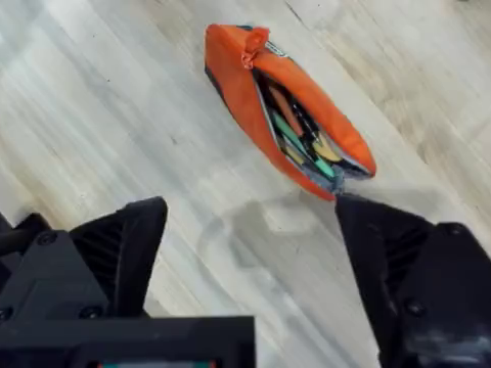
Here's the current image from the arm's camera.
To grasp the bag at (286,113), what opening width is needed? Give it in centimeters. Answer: about 8.8 centimeters
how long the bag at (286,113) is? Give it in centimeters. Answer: about 21.6 centimeters
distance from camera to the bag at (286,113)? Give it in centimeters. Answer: about 40.7 centimeters
